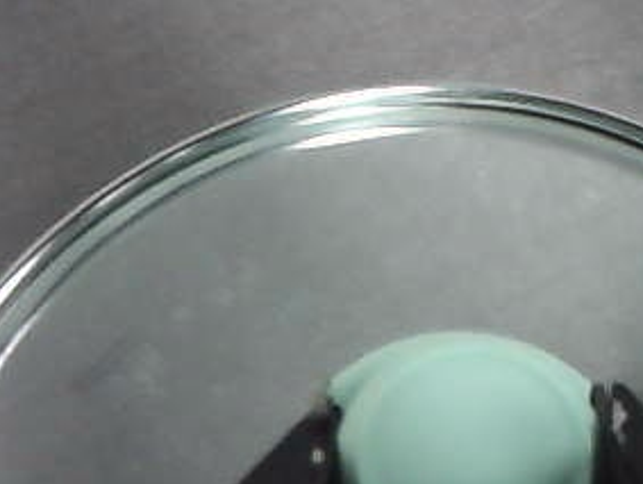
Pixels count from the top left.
what is distance of the spot at pixel (216, 151) to the camera
I need it in cm.
~17.4 centimeters.
Determine whether the spot at pixel (198, 246) is located at a distance greater than 9 centimeters from the camera. (Y/N)
Y.
Could you work out the distance between the spot at pixel (191, 171) and the spot at pixel (198, 246) in cm?
~1.3 centimeters.
the spot at pixel (430, 323) further from lens than the spot at pixel (248, 226)
(Y/N)
Y.
